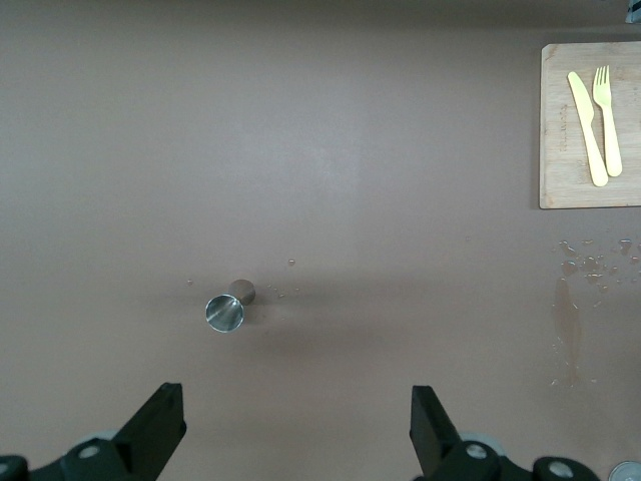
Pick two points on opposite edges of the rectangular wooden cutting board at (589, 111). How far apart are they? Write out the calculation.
Real span ~ 23.3 cm
Endpoints: (589, 43), (589, 207)
Span in pixels = 207 - 43 = 164 px
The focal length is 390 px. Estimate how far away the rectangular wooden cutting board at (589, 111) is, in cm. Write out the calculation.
Depth = focal length * real span / span in pixels = 390 * 23.3 / 164 = 55.4 cm
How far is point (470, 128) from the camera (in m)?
0.572
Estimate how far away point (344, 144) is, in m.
0.569
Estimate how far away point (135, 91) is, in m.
0.550
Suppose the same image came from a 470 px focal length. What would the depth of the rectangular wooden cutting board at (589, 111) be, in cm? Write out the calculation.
Depth = focal length * real span / span in pixels = 470 * 23.3 / 164 = 66.8 cm
